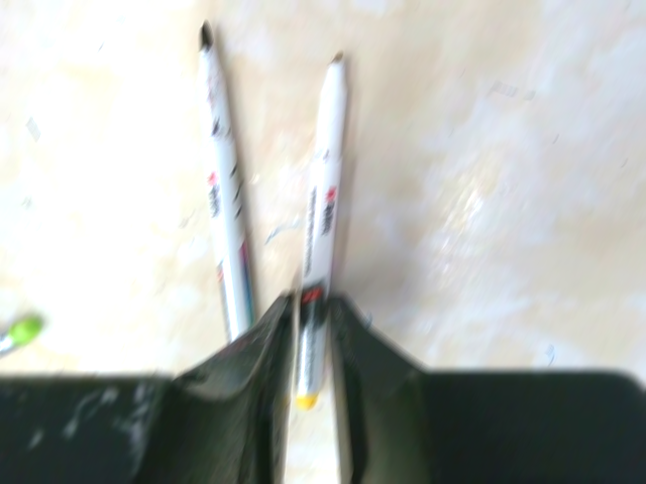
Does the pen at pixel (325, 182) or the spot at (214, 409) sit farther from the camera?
I'd go with the pen at pixel (325, 182).
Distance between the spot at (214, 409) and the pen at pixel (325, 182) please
It comes to 9.6 cm.
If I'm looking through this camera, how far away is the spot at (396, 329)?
About 15.2 cm.
